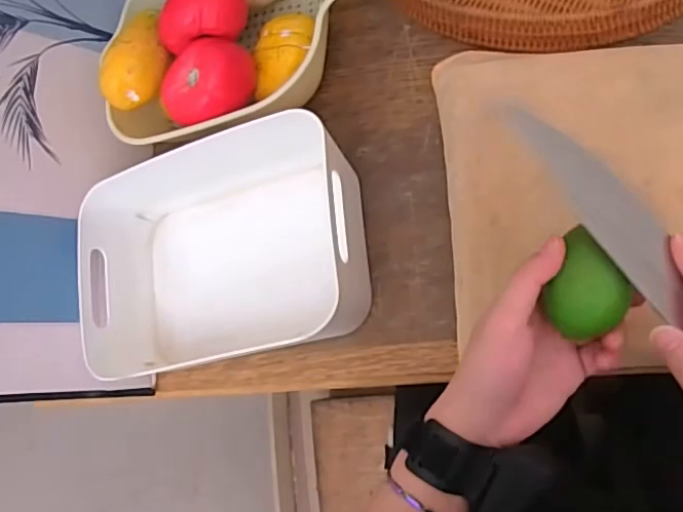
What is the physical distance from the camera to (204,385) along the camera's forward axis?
1.888 ft

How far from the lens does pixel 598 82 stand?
468 mm

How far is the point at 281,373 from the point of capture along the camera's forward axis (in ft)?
1.79

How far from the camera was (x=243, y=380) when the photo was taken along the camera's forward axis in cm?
56.0

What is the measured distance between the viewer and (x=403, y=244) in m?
0.52

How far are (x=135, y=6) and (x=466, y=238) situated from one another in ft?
1.34

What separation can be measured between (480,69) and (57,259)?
38.6cm

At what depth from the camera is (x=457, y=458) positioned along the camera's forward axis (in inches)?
13.66

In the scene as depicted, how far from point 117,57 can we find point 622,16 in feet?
1.38

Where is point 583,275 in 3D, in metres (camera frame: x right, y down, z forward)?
(0.135, 0.009, 0.337)

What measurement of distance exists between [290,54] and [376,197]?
0.15 meters

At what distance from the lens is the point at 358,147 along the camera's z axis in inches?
21.90

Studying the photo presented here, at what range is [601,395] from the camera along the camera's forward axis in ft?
2.02

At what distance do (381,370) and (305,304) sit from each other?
3.97 inches

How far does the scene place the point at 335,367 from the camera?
525 mm

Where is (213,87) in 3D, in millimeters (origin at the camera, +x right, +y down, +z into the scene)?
(-110, -140, 501)

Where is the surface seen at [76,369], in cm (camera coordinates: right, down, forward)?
(-23.1, 8.1, 50.3)

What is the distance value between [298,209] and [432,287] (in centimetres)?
15.5
